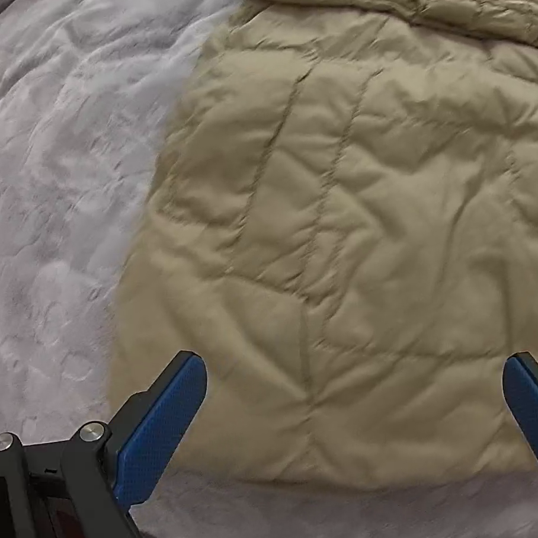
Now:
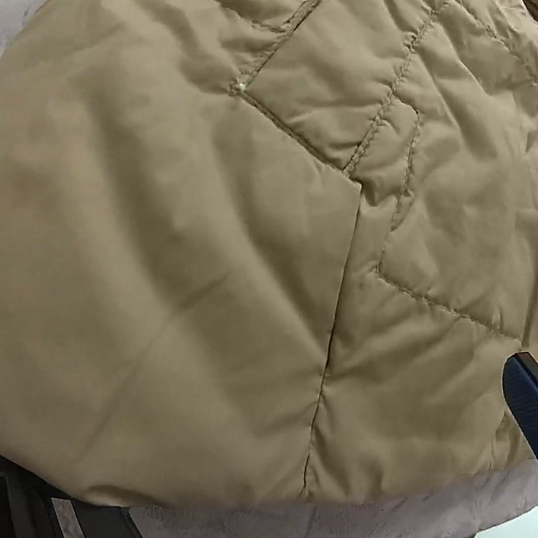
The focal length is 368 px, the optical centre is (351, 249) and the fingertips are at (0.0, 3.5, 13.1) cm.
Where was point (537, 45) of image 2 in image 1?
[453, 95]
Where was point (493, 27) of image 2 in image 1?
[402, 112]
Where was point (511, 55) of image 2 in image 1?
[425, 126]
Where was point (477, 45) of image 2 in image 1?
[388, 141]
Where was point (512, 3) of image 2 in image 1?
[438, 56]
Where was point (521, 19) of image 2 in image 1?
[441, 72]
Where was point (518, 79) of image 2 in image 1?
[443, 140]
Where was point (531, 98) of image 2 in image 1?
[466, 146]
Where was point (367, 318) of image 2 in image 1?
[323, 371]
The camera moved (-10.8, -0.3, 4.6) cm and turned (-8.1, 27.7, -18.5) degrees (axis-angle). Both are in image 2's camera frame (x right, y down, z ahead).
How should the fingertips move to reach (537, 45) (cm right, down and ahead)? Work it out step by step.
Match in image 1: (453, 95)
Lens distortion: too large to triangulate
Depth: about 16.5 cm
Right of the camera: about 10.5 cm
Down from the camera: about -11.6 cm
Offset = (right, down, depth) - fingertips = (10.5, -11.6, 16.5) - (0.0, 3.5, 13.1) = (10.5, -15.1, 3.4) cm
Between the fingers? no
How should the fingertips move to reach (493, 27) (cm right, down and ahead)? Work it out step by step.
Match in image 1: (402, 112)
Lens distortion: too large to triangulate
Depth: about 14.4 cm
Right of the camera: about 6.8 cm
Down from the camera: about -10.7 cm
Offset = (right, down, depth) - fingertips = (6.8, -10.7, 14.4) - (0.0, 3.5, 13.1) = (6.8, -14.2, 1.3) cm
Between the fingers? no
